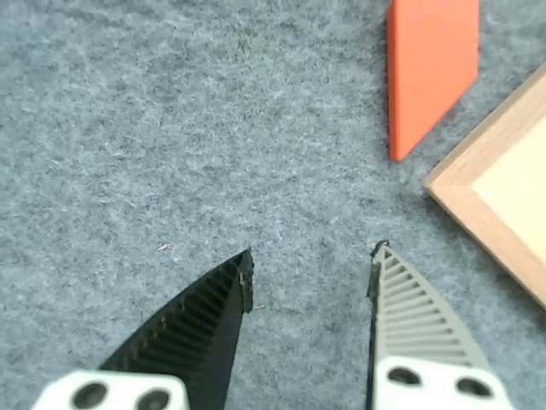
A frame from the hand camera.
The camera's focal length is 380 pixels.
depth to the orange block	11.5 centimetres
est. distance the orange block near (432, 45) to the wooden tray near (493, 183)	5.0 centimetres
